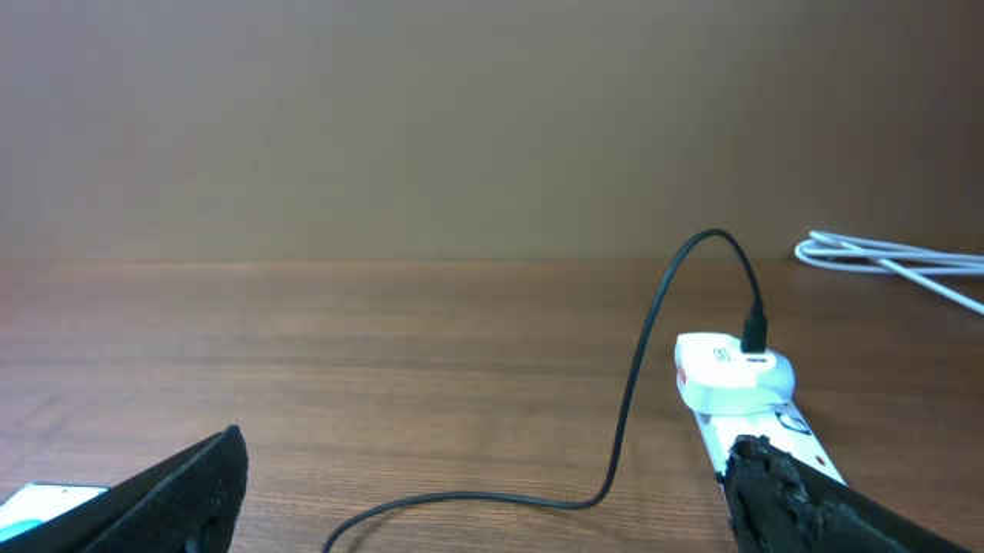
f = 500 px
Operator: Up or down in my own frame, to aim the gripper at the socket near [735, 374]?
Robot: Down
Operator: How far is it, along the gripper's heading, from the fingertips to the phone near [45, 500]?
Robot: About 6.0 inches
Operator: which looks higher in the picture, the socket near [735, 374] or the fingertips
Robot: The socket near [735, 374]
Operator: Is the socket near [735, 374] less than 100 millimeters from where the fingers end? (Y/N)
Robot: N
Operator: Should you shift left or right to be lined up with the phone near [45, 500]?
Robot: Left
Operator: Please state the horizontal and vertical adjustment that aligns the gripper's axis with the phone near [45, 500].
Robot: Left by 11.1 inches; down by 7.5 inches
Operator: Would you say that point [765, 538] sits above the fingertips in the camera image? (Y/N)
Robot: N
